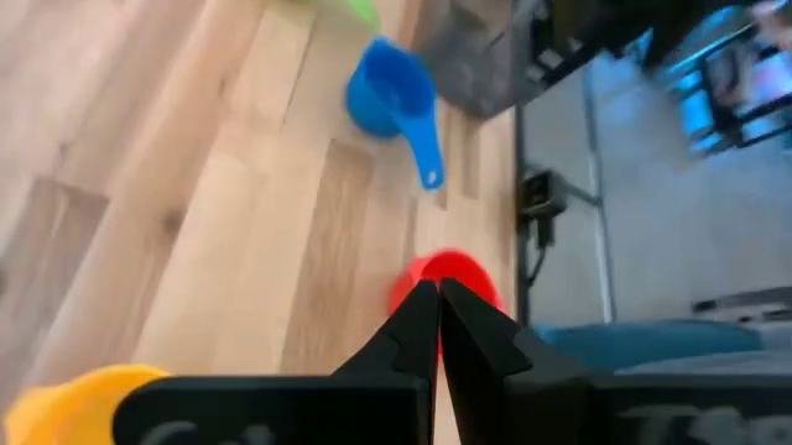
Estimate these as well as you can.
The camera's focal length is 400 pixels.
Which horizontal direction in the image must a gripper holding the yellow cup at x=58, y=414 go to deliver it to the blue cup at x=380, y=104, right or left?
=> Right.
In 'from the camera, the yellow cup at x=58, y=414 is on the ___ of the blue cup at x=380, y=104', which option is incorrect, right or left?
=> Right.
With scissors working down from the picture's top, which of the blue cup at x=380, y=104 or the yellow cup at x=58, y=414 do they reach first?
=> The blue cup.
